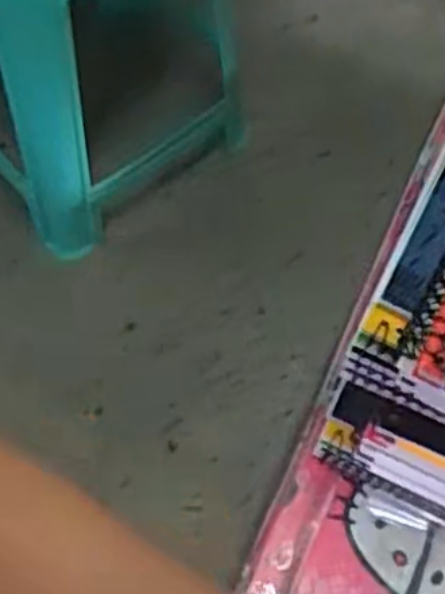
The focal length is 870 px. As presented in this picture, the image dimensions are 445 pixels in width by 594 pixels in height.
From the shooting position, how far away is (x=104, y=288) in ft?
4.631

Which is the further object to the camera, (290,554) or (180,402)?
(180,402)

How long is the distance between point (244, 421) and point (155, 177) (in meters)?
0.422

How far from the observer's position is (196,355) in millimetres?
1399

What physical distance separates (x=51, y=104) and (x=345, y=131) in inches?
21.51

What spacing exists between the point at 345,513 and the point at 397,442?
0.347 ft

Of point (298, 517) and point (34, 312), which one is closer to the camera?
point (298, 517)

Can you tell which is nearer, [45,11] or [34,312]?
[45,11]

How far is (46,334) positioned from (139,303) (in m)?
0.162

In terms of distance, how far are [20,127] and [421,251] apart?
3.217ft

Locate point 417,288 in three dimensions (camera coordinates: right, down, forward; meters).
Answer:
(0.073, -0.003, 0.332)

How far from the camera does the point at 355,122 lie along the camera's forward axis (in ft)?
4.845

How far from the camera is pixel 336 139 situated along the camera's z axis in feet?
4.955

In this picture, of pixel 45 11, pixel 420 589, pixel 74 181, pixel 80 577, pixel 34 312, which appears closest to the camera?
pixel 80 577

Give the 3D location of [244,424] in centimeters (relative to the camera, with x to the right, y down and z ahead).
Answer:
(3.3, 19.2, 132.1)

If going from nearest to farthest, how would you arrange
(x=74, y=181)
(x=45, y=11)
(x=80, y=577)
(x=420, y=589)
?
(x=80, y=577) → (x=420, y=589) → (x=45, y=11) → (x=74, y=181)

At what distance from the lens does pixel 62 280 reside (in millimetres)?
1408

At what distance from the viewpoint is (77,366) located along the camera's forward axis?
1315mm

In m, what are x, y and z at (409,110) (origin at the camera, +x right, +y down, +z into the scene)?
(0.306, -0.307, 1.444)

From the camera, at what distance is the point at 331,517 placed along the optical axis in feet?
1.548

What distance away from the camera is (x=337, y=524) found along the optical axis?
18.56 inches

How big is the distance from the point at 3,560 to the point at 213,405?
1.030 metres

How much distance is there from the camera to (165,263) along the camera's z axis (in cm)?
145.3
